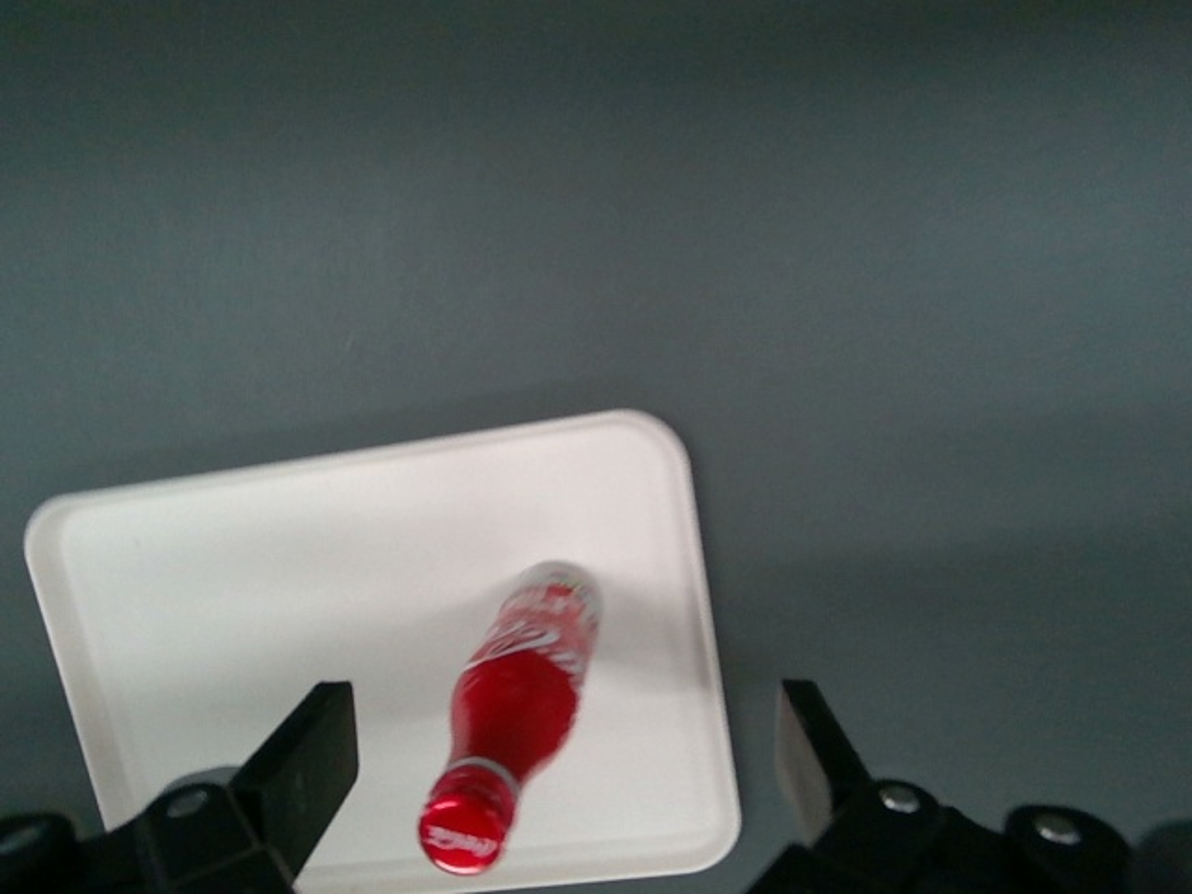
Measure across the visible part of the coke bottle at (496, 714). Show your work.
True size ≈ 4.3 cm
Edge pixels: (451, 699), (567, 738)
Size in the image = sqrt((567 - 451)^2 + (738 - 699)^2) = 122 px
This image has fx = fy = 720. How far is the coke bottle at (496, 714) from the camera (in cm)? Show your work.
Depth = focal length * true size / size in the image = 720 * 4.3 / 122 = 25.4 cm
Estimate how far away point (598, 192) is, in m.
0.339
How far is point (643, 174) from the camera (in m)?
0.337
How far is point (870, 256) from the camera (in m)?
0.338
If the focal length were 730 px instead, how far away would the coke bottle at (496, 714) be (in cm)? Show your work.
Depth = focal length * true size / size in the image = 730 * 4.3 / 122 = 25.7 cm
